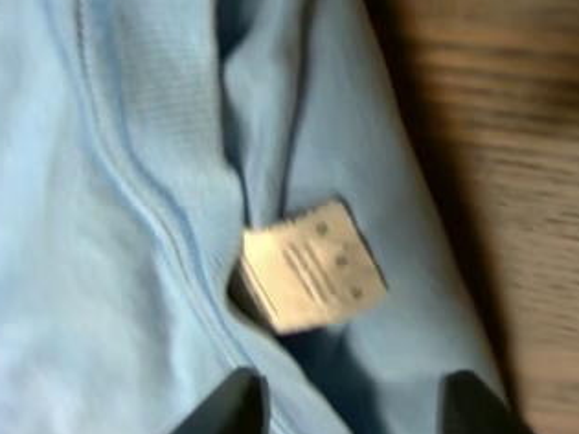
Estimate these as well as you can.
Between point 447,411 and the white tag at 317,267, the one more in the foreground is point 447,411.
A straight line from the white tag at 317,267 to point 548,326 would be 5.8 centimetres long.
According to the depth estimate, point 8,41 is 13.4 centimetres from the camera.
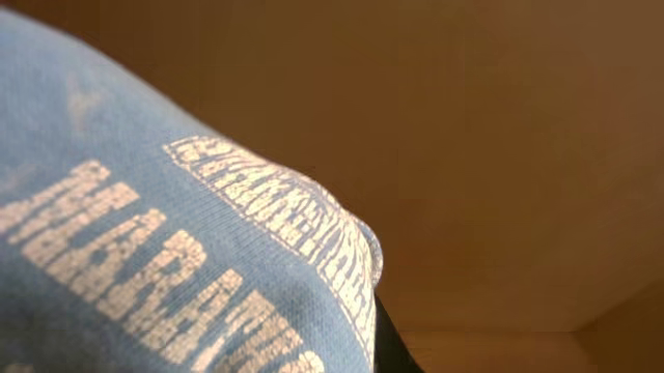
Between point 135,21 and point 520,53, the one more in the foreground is point 135,21.
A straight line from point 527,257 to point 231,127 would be 50.0 centimetres long.
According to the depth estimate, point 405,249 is 41.0 centimetres from the camera.
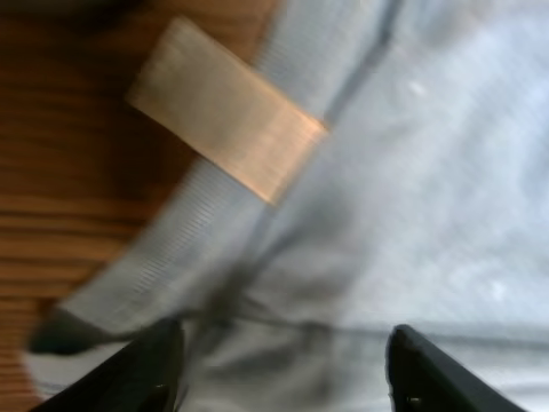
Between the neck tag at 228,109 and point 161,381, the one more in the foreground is point 161,381.
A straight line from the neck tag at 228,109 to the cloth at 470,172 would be 8.2 centimetres long.
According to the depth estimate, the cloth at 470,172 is 12.1 centimetres from the camera.
